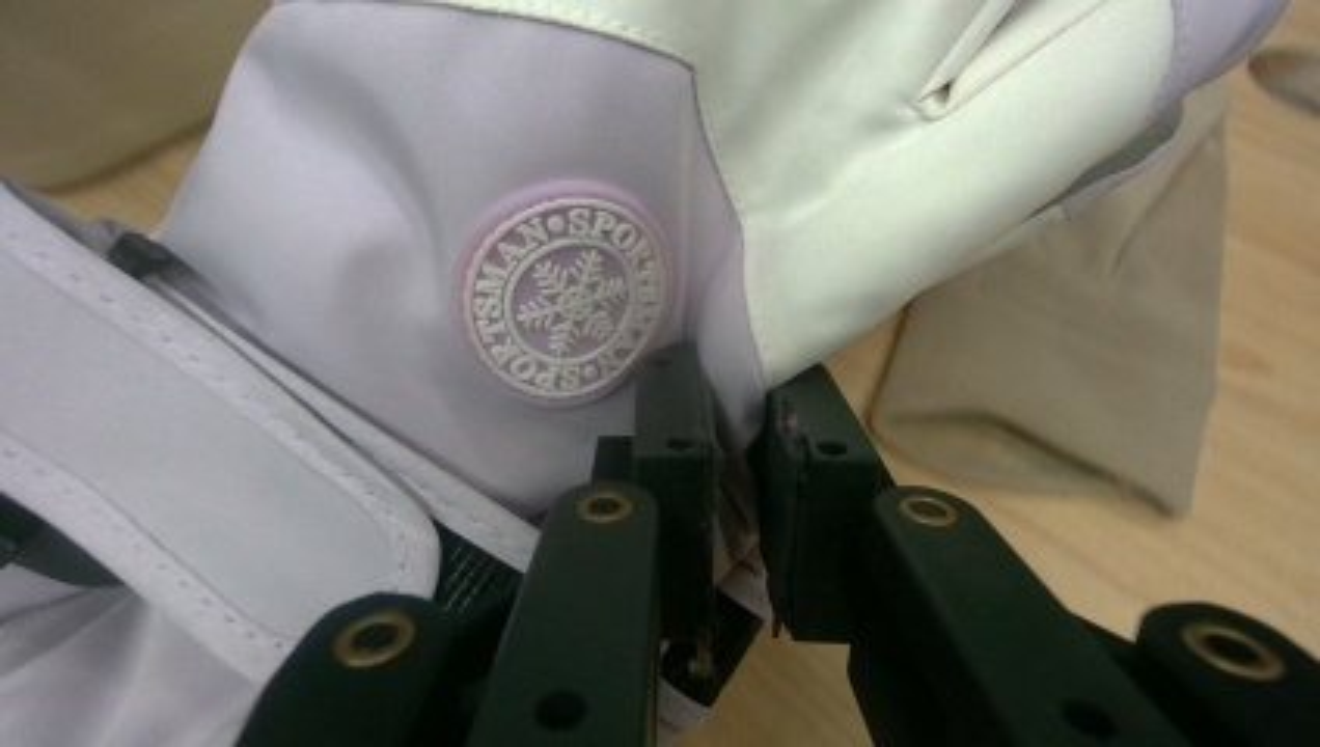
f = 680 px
> What's the actual width across the round snowflake badge near (565, 297)?
A: 5 cm
B: 3 cm
B
> please estimate depth for the round snowflake badge near (565, 297)
A: 9 cm
B: 4 cm
A
